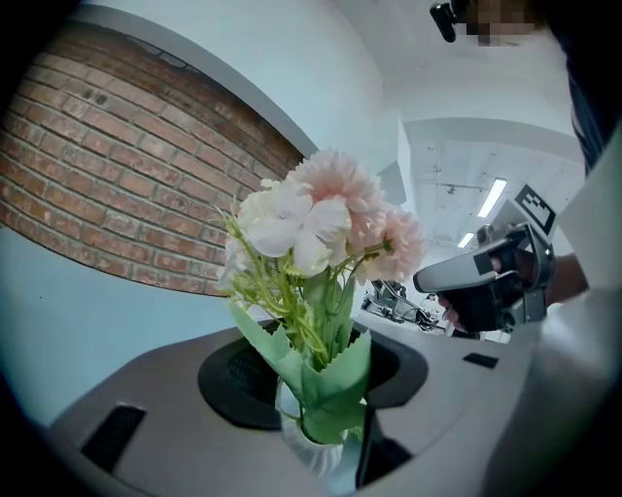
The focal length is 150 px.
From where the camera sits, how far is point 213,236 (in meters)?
0.429

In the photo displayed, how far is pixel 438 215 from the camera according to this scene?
2951 mm

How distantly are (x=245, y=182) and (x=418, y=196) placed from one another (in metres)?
3.536

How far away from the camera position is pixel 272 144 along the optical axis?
0.515 metres

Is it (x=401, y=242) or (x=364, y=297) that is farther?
(x=364, y=297)

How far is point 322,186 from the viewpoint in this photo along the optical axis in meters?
0.083

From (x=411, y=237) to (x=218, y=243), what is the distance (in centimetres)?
52.7

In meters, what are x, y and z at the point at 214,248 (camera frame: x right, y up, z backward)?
(-0.331, -0.004, -0.437)

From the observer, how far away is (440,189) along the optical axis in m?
2.232

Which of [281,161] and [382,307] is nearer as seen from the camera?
[281,161]

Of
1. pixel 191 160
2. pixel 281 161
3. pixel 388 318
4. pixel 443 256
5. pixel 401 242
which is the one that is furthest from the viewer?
pixel 443 256

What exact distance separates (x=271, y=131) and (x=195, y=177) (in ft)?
1.148

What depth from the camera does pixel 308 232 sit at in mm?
79

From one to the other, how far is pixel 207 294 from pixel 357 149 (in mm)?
1002

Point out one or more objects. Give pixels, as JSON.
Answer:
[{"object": "white ribbed vase", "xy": [309, 449]}]

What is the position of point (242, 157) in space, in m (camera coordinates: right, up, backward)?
(-0.252, 0.318, -0.447)

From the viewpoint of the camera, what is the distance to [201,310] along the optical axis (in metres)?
0.334

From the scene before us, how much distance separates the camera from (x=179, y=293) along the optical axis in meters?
0.351
